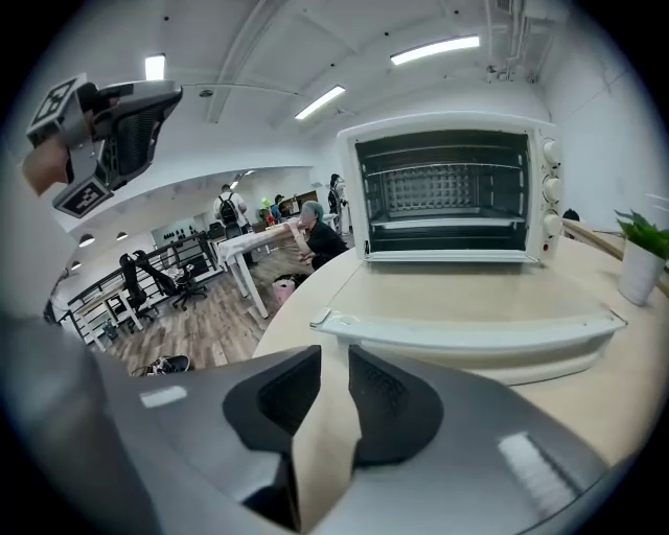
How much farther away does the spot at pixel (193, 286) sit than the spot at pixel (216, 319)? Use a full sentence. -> From the camera, the spot at pixel (193, 286) is more distant than the spot at pixel (216, 319) by 0.65 metres.
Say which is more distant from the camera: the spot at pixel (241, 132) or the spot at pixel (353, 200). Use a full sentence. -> Between the spot at pixel (241, 132) and the spot at pixel (353, 200), the greater distance from the camera belongs to the spot at pixel (241, 132).
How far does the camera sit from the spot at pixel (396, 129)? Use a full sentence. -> The distance from the camera to the spot at pixel (396, 129) is 0.20 metres.
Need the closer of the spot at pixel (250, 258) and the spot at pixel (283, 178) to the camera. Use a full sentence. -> Of the spot at pixel (250, 258) and the spot at pixel (283, 178), nearest the camera position is the spot at pixel (250, 258).
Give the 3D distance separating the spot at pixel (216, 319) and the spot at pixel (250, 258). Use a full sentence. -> The distance separating the spot at pixel (216, 319) and the spot at pixel (250, 258) is roughly 1.97 metres.
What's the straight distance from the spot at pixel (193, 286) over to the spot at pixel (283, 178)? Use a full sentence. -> Going straight from the spot at pixel (193, 286) to the spot at pixel (283, 178) covers 5.00 metres.
